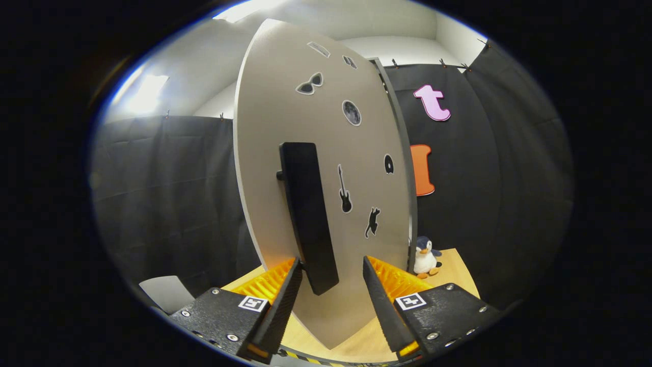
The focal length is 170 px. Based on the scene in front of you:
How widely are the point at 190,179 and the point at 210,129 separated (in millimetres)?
533

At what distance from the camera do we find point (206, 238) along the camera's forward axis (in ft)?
3.412

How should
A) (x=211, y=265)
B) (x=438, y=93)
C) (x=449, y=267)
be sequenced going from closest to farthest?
(x=449, y=267)
(x=438, y=93)
(x=211, y=265)

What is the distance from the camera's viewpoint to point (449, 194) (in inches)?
31.46

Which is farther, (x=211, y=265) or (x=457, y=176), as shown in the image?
(x=211, y=265)

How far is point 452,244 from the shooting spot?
80.7cm

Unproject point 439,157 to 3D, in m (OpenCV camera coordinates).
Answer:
(0.627, -0.214, 0.797)

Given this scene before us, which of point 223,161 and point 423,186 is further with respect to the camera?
point 223,161

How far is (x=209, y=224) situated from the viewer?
1083 millimetres

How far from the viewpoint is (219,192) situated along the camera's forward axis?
1185 mm

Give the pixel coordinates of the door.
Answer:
[326,168]

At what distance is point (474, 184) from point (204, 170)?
194.2 centimetres

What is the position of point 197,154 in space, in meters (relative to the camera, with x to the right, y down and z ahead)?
(-1.099, -0.336, 1.025)

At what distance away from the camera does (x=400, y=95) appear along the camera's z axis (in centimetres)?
81.4

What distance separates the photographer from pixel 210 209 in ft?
3.639

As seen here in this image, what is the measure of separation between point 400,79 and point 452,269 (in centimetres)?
127.0

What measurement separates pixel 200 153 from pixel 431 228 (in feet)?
5.948

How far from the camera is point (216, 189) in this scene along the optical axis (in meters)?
1.169
